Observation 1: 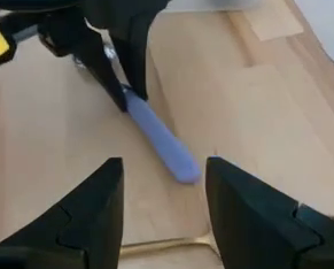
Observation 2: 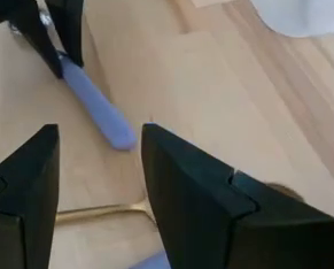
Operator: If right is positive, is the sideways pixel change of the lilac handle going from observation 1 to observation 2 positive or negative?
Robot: Negative
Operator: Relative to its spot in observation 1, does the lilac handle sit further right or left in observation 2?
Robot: Left
